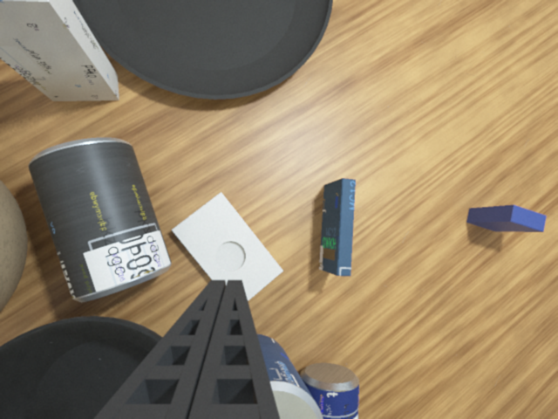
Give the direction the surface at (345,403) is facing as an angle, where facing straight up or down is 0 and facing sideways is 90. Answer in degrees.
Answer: 12°.
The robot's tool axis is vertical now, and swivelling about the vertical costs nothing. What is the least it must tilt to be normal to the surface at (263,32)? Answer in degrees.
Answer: 0°.
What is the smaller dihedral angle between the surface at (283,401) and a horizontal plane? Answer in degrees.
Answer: 0°.
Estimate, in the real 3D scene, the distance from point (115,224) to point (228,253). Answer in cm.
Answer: 11cm.
